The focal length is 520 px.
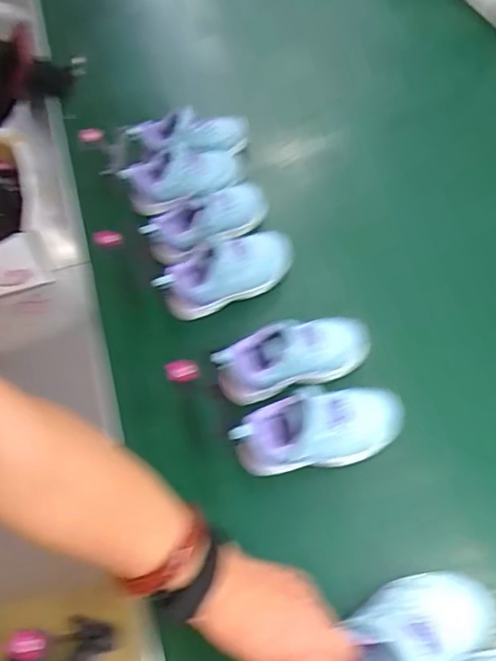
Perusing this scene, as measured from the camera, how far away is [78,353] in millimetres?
703

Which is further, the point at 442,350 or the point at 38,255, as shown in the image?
the point at 442,350

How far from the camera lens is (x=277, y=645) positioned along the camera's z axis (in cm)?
36.1

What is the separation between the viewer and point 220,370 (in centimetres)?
53.6

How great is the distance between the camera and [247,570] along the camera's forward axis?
14.97 inches

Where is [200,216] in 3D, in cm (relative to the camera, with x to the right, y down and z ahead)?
(-5.9, -14.2, 64.4)

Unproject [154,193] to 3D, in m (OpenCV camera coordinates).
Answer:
(-0.128, -0.186, 0.707)

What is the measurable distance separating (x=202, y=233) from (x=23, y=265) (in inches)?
8.50

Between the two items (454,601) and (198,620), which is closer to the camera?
(198,620)

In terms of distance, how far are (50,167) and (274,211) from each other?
1.039 feet

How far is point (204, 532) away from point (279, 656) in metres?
0.098

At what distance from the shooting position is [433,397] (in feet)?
2.648

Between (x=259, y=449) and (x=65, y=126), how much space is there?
0.683 meters

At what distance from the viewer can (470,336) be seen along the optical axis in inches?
30.62

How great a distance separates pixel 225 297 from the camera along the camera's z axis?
626 mm

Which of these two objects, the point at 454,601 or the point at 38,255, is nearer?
the point at 454,601

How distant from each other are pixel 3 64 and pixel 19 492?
798 millimetres

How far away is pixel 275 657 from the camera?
0.360m

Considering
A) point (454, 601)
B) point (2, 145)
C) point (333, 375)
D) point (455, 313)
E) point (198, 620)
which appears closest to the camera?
point (198, 620)

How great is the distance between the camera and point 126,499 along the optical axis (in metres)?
0.329

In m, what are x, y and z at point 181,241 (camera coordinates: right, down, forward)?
(-0.083, -0.112, 0.652)

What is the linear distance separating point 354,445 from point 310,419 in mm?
59

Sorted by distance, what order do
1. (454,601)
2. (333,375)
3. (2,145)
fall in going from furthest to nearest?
1. (2,145)
2. (333,375)
3. (454,601)
